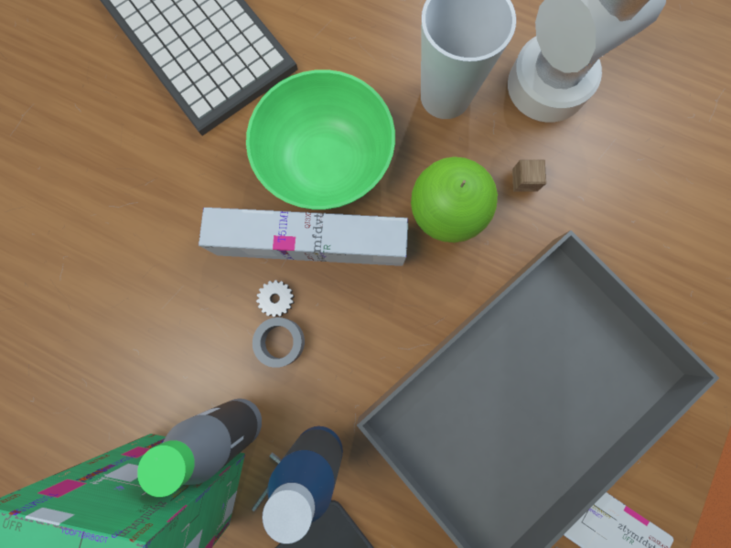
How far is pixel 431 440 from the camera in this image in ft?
1.262

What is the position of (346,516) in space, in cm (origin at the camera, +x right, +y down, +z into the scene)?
(-1.8, 22.3, 37.1)

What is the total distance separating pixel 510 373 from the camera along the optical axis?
0.393 meters

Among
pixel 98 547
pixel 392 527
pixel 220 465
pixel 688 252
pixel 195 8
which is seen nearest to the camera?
pixel 98 547

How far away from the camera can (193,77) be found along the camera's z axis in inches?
17.13

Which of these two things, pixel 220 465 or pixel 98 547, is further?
pixel 220 465

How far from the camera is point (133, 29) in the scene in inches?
17.55

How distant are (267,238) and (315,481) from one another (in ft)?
0.684

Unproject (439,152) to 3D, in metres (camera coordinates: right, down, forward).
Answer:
(0.080, -0.131, 0.434)

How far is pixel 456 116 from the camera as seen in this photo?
438 millimetres

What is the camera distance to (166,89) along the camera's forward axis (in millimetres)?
438

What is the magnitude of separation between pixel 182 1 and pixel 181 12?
0.038 ft

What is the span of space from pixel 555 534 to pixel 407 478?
131 millimetres

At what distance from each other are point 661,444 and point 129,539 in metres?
0.441

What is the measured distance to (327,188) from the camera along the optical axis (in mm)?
425

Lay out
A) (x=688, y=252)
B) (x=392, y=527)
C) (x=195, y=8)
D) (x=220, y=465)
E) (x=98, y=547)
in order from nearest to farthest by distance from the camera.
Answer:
(x=98, y=547)
(x=220, y=465)
(x=392, y=527)
(x=688, y=252)
(x=195, y=8)

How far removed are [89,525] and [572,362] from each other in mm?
397

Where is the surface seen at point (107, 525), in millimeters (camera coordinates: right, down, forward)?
(-145, 142, 227)

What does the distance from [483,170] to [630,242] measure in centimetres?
18.5

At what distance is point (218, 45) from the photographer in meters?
0.441

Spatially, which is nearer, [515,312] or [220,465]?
[220,465]

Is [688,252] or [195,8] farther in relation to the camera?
[195,8]

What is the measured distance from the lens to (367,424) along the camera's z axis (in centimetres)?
38.1
